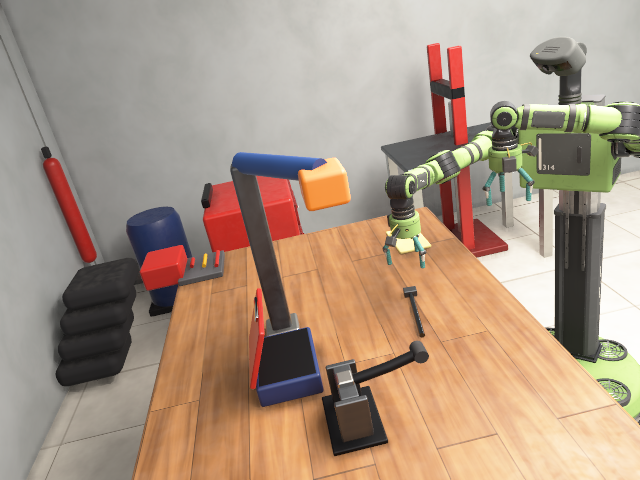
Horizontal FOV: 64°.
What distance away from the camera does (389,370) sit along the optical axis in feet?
3.66

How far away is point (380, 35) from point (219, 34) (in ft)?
3.60

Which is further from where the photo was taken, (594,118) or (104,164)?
(104,164)

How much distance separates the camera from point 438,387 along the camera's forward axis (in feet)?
4.00

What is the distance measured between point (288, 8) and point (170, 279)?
2267 mm

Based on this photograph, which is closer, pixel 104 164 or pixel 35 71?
pixel 35 71

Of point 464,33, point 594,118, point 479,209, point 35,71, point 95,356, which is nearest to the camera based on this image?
point 594,118

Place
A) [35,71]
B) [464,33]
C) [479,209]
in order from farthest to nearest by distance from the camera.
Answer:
1. [479,209]
2. [464,33]
3. [35,71]

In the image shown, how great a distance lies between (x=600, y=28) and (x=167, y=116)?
3.18 metres

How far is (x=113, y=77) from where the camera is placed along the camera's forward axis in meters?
3.44

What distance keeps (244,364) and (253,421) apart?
0.23 metres

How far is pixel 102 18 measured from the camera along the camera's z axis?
330.2 centimetres

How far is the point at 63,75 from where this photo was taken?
340.0 cm

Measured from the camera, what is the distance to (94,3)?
3263 millimetres

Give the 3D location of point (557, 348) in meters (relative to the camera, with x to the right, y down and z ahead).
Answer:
(0.582, 0.266, 1.265)

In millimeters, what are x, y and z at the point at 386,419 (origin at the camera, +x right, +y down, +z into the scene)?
(149, 402, 1158)

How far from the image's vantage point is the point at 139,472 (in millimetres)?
1150

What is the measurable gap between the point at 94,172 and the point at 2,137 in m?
0.84

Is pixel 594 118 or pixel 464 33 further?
pixel 464 33

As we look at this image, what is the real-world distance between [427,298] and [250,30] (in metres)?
2.58

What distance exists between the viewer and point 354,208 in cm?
405.0

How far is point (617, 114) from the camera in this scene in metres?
1.23

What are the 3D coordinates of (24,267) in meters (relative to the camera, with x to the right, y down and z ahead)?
(-1.587, 0.148, 2.774)
